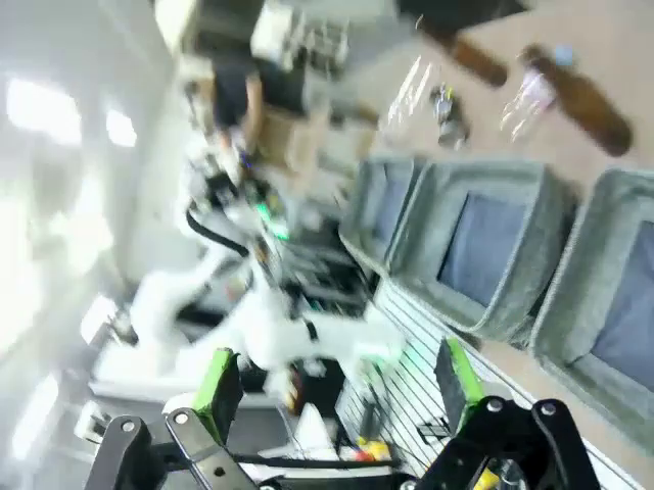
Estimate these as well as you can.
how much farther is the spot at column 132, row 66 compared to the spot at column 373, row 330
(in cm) 231
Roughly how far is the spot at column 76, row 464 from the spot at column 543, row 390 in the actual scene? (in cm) 326
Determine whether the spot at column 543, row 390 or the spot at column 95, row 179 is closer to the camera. spot at column 543, row 390
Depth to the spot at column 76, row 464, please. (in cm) 212
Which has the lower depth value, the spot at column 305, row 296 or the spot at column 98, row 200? spot at column 305, row 296
